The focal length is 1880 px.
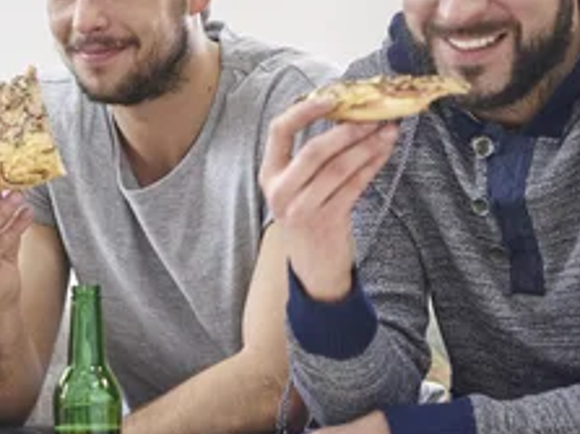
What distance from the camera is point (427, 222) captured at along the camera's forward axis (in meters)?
2.40

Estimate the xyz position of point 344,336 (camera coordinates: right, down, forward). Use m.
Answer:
(0.06, 0.14, 2.13)

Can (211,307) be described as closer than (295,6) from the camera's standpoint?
Yes

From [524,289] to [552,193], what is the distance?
13 centimetres

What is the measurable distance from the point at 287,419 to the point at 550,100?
0.55 m

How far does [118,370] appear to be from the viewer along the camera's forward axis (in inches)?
110

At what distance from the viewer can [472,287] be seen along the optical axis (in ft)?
7.77

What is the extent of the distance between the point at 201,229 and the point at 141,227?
0.10 meters

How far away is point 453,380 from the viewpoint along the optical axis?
8.07ft

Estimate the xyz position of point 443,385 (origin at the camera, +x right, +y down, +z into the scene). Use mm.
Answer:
(226, 249, 2777)

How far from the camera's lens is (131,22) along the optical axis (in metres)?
2.76

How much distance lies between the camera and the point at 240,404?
8.18ft

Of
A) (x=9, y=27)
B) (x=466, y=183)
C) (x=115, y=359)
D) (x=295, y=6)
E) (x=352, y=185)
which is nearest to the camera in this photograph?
(x=352, y=185)

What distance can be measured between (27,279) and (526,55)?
2.87ft

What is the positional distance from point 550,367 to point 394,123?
515mm

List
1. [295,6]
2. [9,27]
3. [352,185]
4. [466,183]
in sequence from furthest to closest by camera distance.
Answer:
[295,6] → [9,27] → [466,183] → [352,185]

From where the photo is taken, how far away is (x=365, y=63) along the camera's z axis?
2.47 meters

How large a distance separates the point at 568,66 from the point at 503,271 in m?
0.27

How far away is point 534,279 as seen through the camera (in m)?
2.33

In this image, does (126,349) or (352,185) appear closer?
(352,185)

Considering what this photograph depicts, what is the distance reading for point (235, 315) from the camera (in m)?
2.71

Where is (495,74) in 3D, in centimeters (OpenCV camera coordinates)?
(25, -18, 232)
